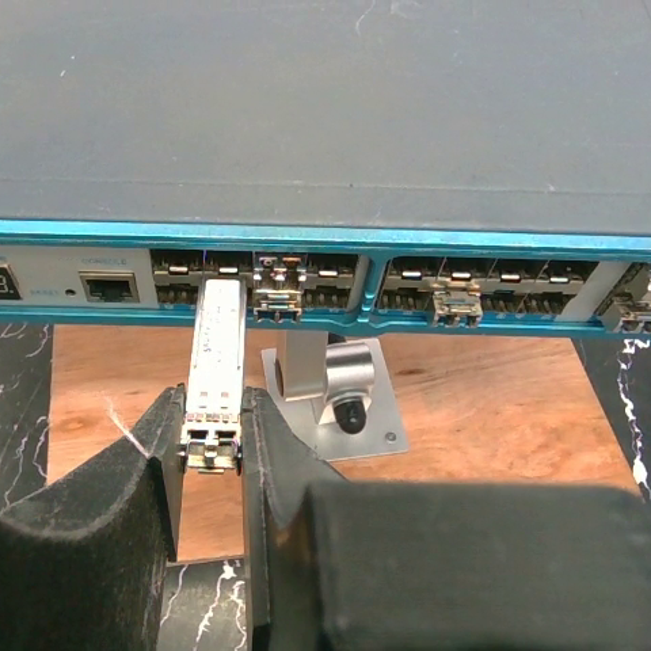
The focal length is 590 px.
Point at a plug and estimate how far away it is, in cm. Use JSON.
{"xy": [217, 353], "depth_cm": 14.3}
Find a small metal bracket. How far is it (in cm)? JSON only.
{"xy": [339, 393], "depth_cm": 41.0}
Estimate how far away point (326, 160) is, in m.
0.170
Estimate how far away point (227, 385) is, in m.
0.136
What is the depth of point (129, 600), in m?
0.066
